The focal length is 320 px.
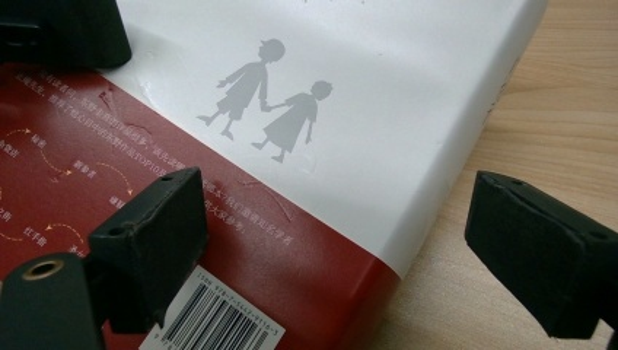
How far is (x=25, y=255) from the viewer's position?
0.319 ft

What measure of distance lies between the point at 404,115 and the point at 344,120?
21 millimetres

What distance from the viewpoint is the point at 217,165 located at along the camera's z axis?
104 millimetres

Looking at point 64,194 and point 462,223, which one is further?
point 462,223

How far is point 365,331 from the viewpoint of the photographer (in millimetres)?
102

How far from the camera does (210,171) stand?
104mm

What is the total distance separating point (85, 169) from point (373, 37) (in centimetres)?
11.0

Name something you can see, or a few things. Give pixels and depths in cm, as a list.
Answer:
- barcode (212, 318): 9.1 cm

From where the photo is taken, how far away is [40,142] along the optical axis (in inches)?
4.16

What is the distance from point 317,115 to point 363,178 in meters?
0.03

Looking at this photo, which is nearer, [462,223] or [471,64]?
[471,64]

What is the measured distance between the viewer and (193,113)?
0.356 feet

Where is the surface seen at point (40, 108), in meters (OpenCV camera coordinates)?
(-0.092, -0.023, 0.108)

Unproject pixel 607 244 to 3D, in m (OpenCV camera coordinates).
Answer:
(0.053, 0.012, 0.055)

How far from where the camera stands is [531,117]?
18.5 cm

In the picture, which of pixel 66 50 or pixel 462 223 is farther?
pixel 462 223

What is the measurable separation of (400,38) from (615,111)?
15.3 cm

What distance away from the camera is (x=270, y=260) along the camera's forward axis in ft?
0.32
